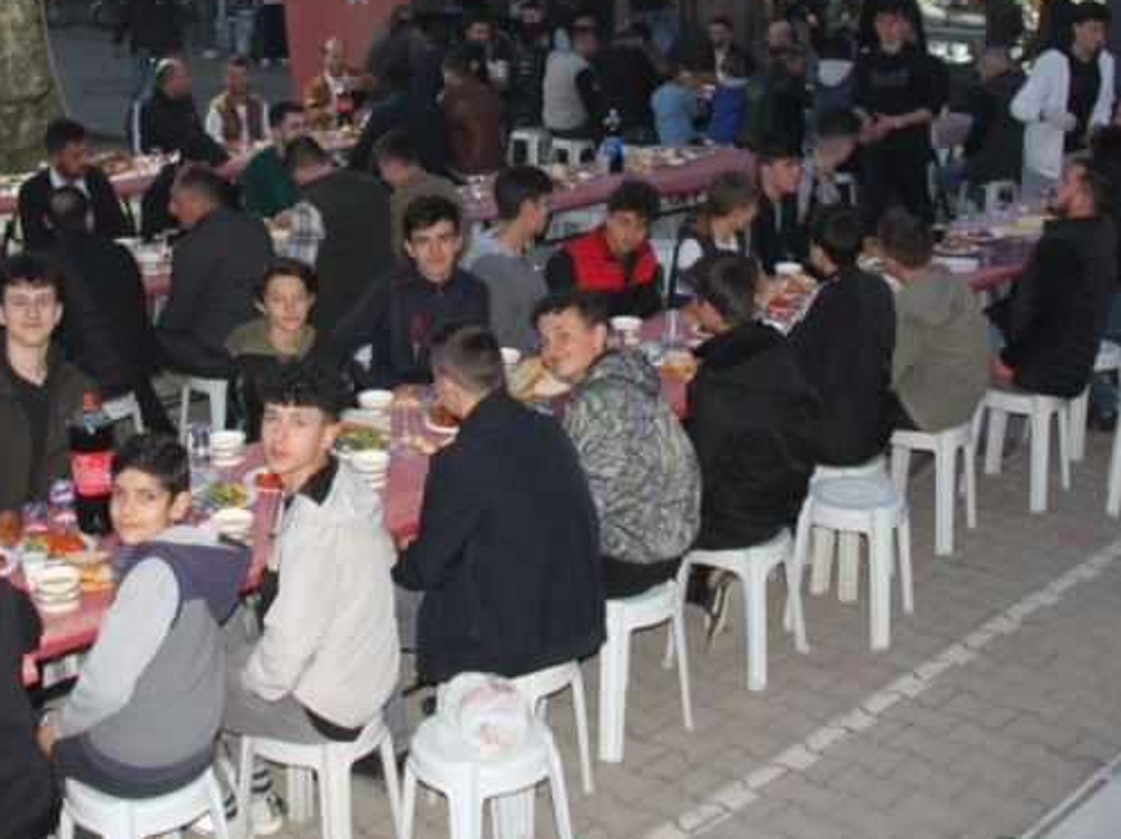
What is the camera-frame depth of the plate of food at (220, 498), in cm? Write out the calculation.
Edges: (193, 499), (253, 491)
Physical span across the line of sight ≈ 19.2 cm
Span in pixels = √((253 - 193)² + (499 - 491)²) = 61 px
Focal length ≈ 1810 px
Depth = focal length · physical span / span in pixels = 1810 · 19.2 / 61 = 569.7 cm
